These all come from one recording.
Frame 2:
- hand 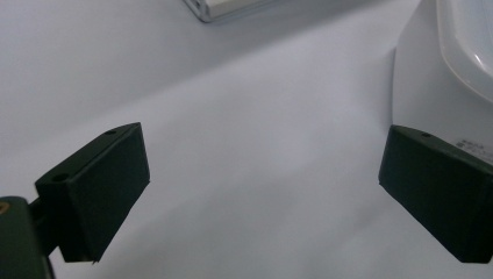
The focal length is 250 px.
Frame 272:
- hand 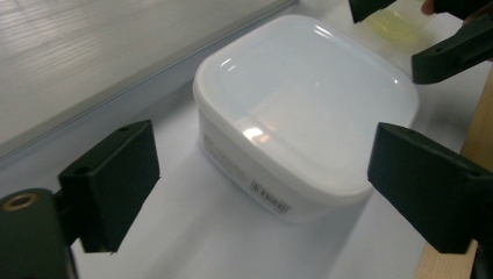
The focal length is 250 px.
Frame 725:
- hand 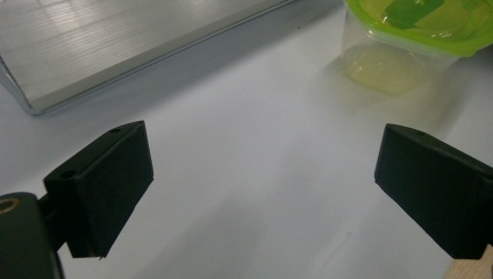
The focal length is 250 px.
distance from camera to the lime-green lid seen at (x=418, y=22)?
17.0 cm

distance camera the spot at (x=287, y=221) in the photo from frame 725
14.2 cm

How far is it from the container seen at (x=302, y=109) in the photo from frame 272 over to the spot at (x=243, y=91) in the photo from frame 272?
3.4 cm

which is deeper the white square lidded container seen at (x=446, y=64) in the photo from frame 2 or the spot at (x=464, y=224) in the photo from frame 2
The white square lidded container seen at (x=446, y=64) in the photo from frame 2

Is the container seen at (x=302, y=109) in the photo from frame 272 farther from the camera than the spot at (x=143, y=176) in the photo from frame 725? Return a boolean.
True

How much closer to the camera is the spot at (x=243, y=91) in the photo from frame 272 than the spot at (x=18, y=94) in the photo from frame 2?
3.0 cm

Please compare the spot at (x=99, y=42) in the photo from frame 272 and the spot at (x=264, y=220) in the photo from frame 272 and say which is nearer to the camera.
The spot at (x=264, y=220) in the photo from frame 272

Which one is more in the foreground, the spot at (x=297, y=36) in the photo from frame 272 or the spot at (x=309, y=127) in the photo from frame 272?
The spot at (x=309, y=127) in the photo from frame 272

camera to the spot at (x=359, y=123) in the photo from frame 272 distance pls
14.2 cm

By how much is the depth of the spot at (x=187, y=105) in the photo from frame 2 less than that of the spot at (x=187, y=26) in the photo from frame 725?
6.2 cm

